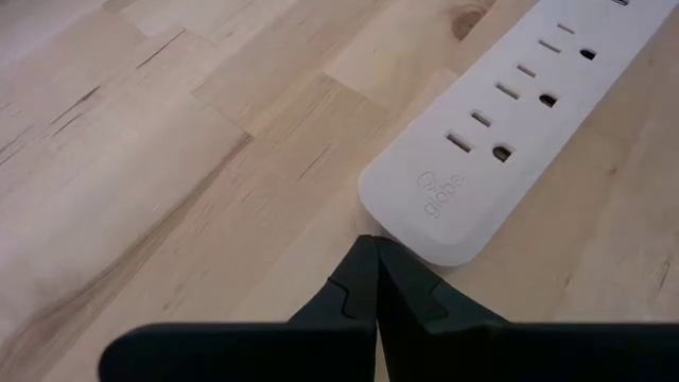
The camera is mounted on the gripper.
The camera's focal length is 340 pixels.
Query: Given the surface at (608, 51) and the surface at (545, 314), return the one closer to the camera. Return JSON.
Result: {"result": "surface at (545, 314)"}
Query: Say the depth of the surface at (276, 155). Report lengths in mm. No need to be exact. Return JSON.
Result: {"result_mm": 138}
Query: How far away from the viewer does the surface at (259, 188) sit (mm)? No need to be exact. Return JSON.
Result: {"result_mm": 131}
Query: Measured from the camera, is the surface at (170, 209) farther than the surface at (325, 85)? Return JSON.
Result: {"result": false}
